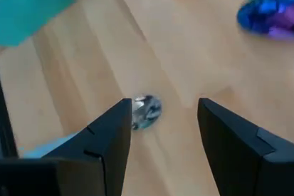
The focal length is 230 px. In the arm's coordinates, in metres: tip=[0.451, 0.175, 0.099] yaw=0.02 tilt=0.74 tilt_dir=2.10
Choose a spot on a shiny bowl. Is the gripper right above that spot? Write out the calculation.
Shiny bowl: at (146, 113)
Going straight down, the gripper lands at: (207, 123)
Gap right in the picture ≈ -0.049 m
Gap up in the picture ≈ 0.009 m
Picture right, in the arm's axes = (cos(yaw), sin(yaw)) = (cos(0.02), sin(0.02)) = (1.000, 0.020)
Picture up, in the arm's axes = (-sin(yaw), cos(yaw)) = (-0.020, 1.000)
Move = gap right * picture right + gap up * picture up = -0.049 * (1.000, 0.020) + 0.009 * (-0.020, 1.000) = (-0.049, 0.008) m
Target = tip + move = (0.451, 0.175) + (-0.049, 0.008) = (0.402, 0.183) m
Length of the move = sqrt((-0.049)^2 + 0.008^2) = 0.050 m
Lined up (within 0.02 m)? 0.050 >= 0.02, so no
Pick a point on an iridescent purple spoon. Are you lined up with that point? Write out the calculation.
Iridescent purple spoon: at (286, 13)
Going straight down, the gripper lands at: (207, 123)
Gap right in the picture ≈ 0.066 m
Gap up in the picture ≈ 0.078 m
Picture right, in the arm's axes = (cos(yaw), sin(yaw)) = (cos(0.02), sin(0.02)) = (1.000, 0.020)
Picture up, in the arm's axes = (-sin(yaw), cos(yaw)) = (-0.020, 1.000)
Move = gap right * picture right + gap up * picture up = 0.066 * (1.000, 0.020) + 0.078 * (-0.020, 1.000) = (0.064, 0.079) m
Target = tip + move = (0.451, 0.175) + (0.064, 0.079) = (0.515, 0.254) m
Length of the move = sqrt(0.064^2 + 0.079^2) = 0.102 m
Lined up (within 0.02 m)? 0.102 >= 0.02, so no
